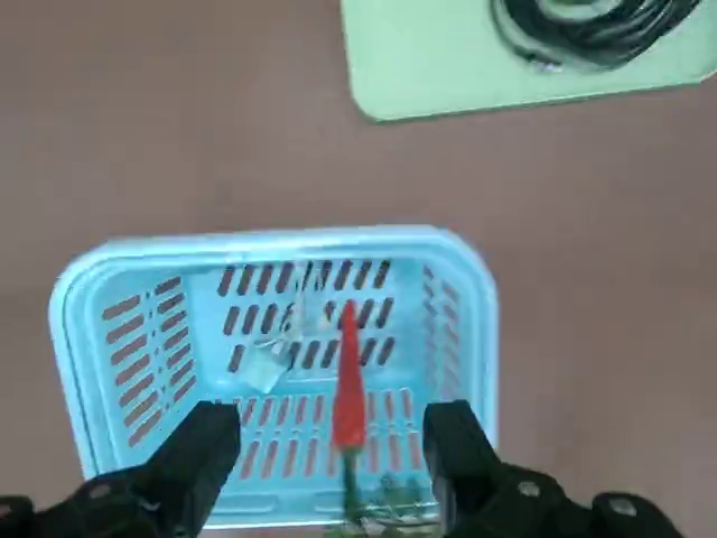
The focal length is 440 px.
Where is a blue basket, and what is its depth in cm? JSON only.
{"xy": [279, 241], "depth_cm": 29.8}
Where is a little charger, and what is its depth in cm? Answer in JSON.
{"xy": [268, 365], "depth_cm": 47.8}
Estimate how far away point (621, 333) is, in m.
0.502
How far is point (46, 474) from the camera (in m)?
0.539
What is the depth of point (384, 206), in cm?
46.8
